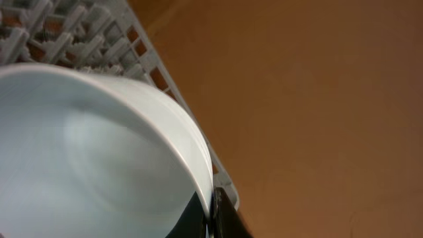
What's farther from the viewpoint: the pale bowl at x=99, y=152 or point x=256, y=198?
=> Point x=256, y=198
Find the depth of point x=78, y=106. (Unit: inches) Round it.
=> 5 in
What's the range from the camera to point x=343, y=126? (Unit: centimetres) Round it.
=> 44 cm
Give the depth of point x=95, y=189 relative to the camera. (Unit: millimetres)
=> 139 mm
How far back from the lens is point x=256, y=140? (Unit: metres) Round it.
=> 0.51 m
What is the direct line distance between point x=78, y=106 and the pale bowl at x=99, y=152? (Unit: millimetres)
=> 33 mm
